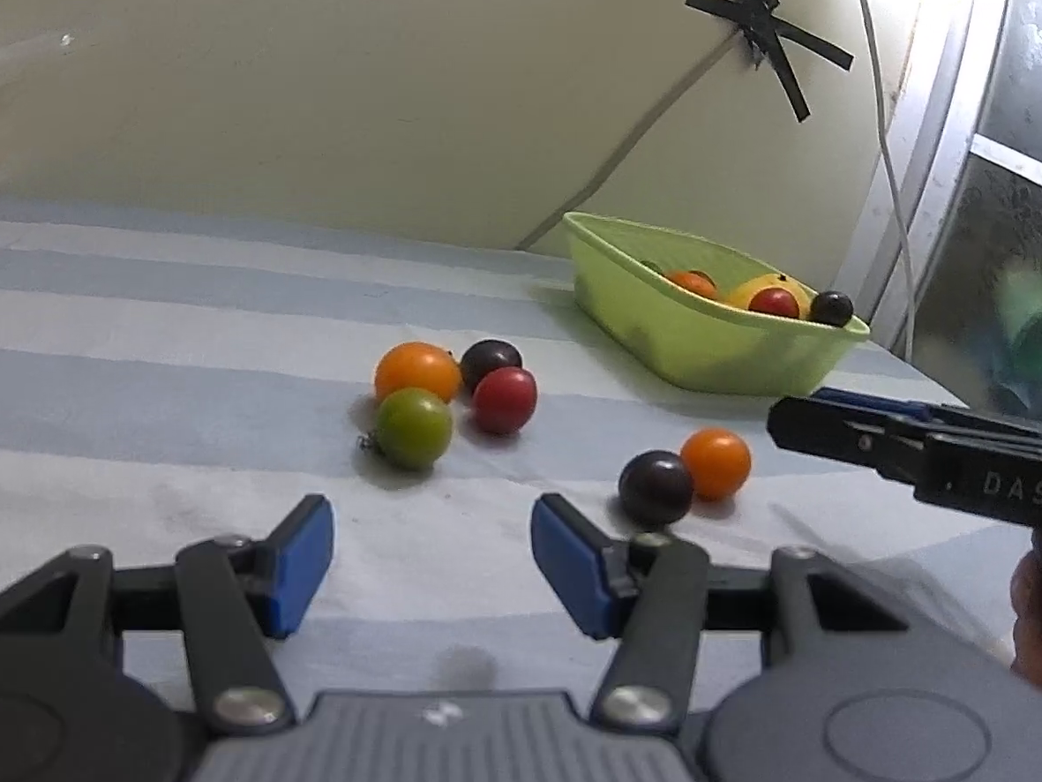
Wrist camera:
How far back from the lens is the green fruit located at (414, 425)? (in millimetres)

215 mm

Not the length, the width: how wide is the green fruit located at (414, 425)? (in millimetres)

26 mm

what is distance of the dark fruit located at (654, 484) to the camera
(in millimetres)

215 mm

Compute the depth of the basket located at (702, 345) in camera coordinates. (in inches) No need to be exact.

13 in

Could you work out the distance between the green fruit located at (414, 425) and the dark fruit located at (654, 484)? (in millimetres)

85 mm

